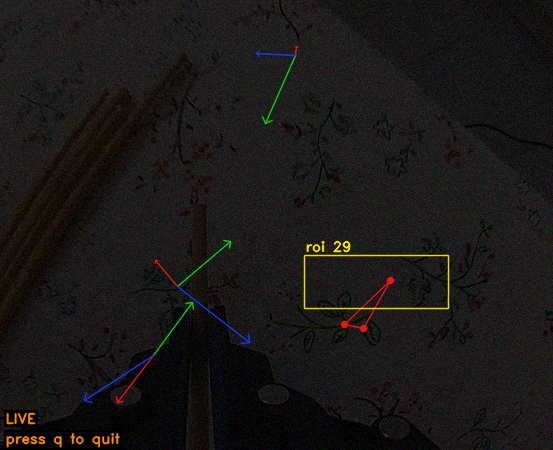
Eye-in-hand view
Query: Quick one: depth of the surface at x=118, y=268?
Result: 15.7 cm.
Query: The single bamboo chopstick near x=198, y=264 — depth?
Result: 13.6 cm.
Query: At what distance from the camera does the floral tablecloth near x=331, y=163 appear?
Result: 16.6 cm.
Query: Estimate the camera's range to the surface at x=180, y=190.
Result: 16.5 cm.
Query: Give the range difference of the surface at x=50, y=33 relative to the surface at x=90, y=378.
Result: 4.6 cm.
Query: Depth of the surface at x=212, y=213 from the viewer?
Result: 16.2 cm.
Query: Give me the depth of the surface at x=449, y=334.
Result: 14.8 cm.
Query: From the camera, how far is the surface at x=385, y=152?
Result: 16.6 cm.
